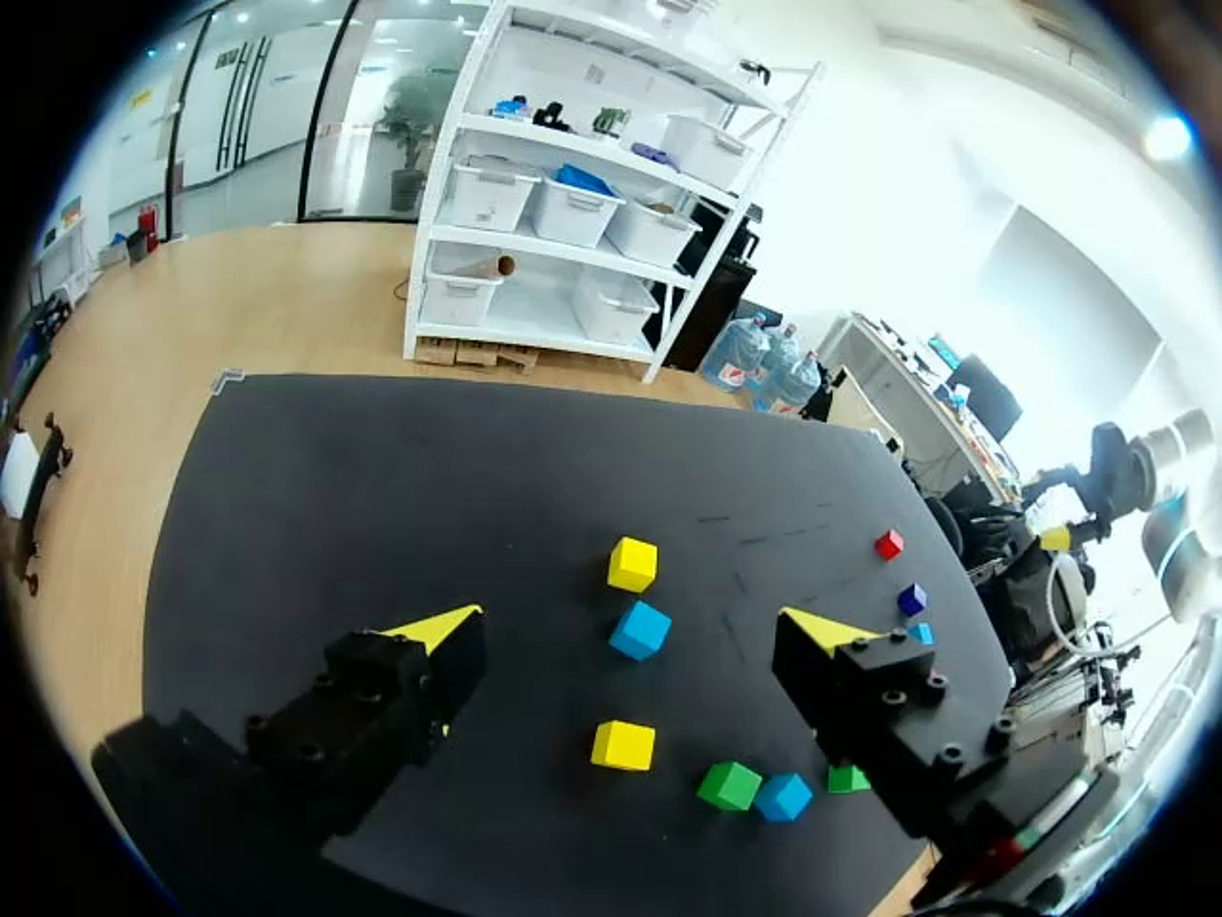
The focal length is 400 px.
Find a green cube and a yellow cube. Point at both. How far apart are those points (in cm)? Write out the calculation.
Green cube: at (732, 784), depth ~ 20.5 cm
Yellow cube: at (634, 558), depth ~ 30.5 cm
Gap in the image plane ~ 16.0 cm
Depth gap = 30.5 - 20.5 = 10.0 cm
Distance = sqrt(gap in the image plane**2 + depth gap**2) = sqrt(16.0**2 + 10.0**2) = 18.9 cm
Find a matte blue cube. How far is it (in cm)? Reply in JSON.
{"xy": [913, 600], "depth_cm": 42.8}
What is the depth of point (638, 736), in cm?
21.3
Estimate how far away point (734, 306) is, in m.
1.847
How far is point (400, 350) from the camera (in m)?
1.376
